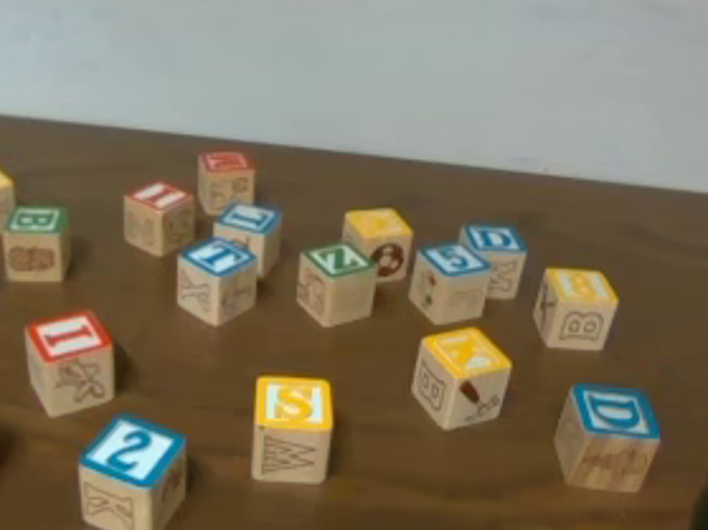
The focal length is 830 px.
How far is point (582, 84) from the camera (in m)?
0.571
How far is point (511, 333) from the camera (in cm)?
42.7
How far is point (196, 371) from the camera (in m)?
0.385
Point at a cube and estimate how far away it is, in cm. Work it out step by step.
Location: (135, 462)
Opposite edges: (81, 460), (181, 497)
Size in the image = sqrt((181 - 81)^2 + (497 - 460)^2) = 107 px
True size: about 3.9 cm
Depth = focal length * true size / size in the image = 830 * 3.9 / 107 = 30.3 cm
